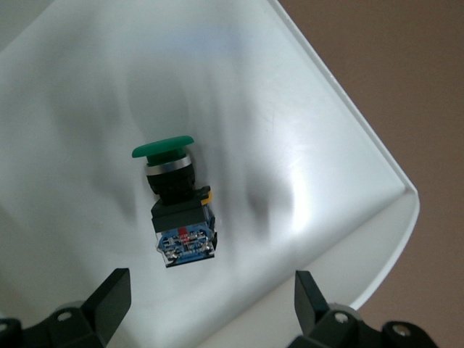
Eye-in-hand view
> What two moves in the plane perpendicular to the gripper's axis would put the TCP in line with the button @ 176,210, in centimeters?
2.4 left, 3.7 up
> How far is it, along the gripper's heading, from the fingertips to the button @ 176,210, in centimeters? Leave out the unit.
1.1
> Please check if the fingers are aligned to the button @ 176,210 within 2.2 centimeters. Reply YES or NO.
NO
